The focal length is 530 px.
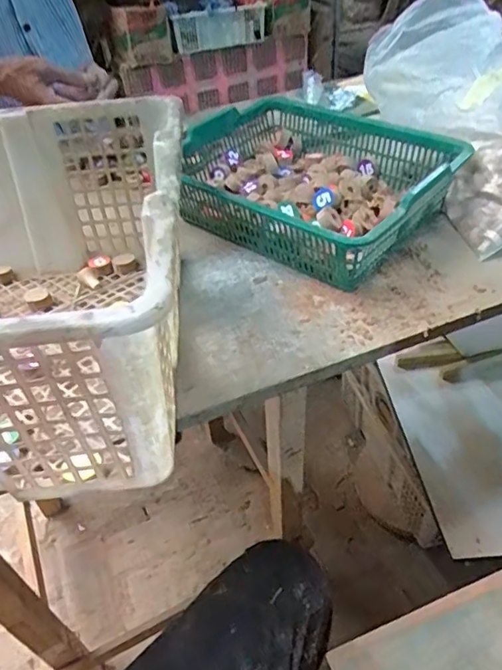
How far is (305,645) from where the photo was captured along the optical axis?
511 millimetres

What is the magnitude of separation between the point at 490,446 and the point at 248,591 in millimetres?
589

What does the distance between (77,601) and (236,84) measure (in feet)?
7.772

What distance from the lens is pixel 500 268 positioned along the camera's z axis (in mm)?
527

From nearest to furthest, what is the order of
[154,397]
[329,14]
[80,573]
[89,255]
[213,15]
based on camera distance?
[154,397] < [89,255] < [80,573] < [213,15] < [329,14]

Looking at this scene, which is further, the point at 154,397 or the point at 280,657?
the point at 280,657

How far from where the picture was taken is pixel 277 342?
0.483m

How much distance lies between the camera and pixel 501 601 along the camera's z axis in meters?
0.509

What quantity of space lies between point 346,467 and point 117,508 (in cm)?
53.5

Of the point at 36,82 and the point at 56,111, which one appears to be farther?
the point at 36,82

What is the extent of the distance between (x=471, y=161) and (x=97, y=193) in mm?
396

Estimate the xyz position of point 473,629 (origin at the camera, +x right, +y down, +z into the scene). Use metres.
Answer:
(0.208, 0.276, 0.499)

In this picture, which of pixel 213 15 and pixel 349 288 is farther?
pixel 213 15

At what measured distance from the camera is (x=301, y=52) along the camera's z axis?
255.5 cm

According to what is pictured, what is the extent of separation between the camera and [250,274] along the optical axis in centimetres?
55.5

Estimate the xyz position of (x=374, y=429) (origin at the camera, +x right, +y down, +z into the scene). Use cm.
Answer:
(29.0, 22.3, 125.4)

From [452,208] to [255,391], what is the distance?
1.037 ft

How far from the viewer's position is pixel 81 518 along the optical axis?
3.950 ft

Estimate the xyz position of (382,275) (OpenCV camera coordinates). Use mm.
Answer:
(133, -60, 537)

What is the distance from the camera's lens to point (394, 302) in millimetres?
510

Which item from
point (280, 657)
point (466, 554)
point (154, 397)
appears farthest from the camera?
point (466, 554)

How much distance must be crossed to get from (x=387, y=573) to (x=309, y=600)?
66.6 cm

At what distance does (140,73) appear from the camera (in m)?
2.306
